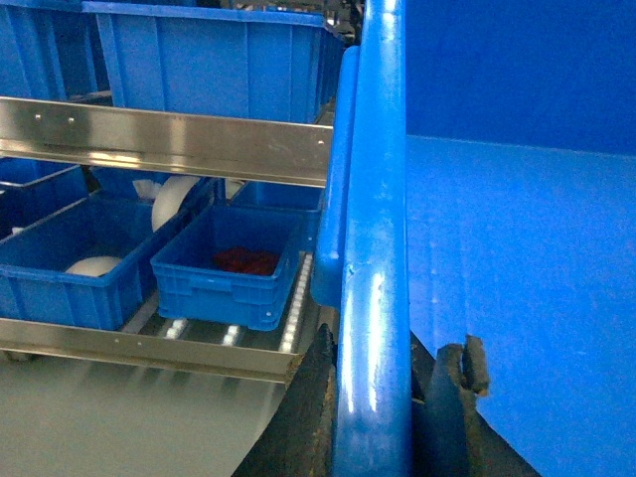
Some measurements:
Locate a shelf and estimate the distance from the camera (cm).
249,333, 105 cm
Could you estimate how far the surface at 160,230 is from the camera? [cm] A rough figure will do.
The depth is 110 cm.
